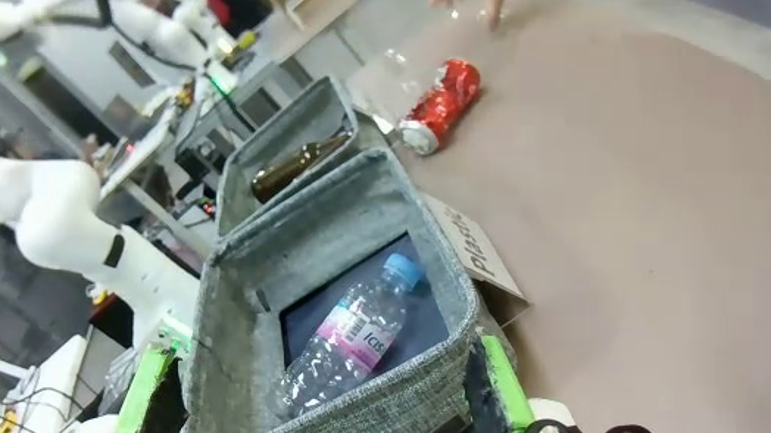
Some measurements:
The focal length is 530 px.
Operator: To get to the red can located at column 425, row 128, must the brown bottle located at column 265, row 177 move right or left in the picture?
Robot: right
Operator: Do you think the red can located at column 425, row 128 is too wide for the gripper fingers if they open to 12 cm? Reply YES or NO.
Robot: NO
